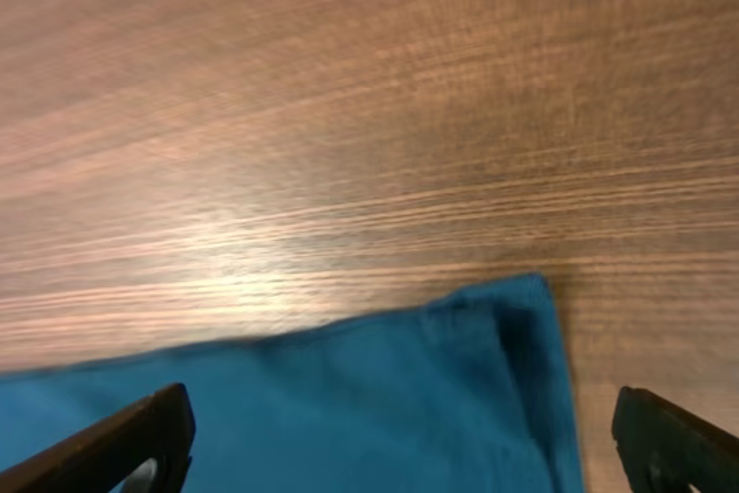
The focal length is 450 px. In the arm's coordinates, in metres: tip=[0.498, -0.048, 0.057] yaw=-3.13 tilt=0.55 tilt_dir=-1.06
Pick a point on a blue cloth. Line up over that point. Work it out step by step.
Blue cloth: at (409, 399)
Where the gripper would land: (464, 352)
Error right in the image ~ -0.020 m
Error up in the image ~ -0.019 m
Image right, in the arm's axes = (cos(yaw), sin(yaw)) = (cos(-3.13), sin(-3.13)) = (-1.000, -0.012)
Image up, in the arm's axes = (-sin(yaw), cos(yaw)) = (0.012, -1.000)
Move = error right * image right + error up * image up = -0.020 * (-1.000, -0.012) + (-0.019) * (0.012, -1.000) = (0.020, 0.019) m
Goal = tip + move = (0.498, -0.048) + (0.020, 0.019) = (0.518, -0.029) m
Length of the move = sqrt(0.020**2 + 0.019**2) = 0.028 m
Lined up before the move (within 0.02 m)? 0.028 >= 0.02, so no
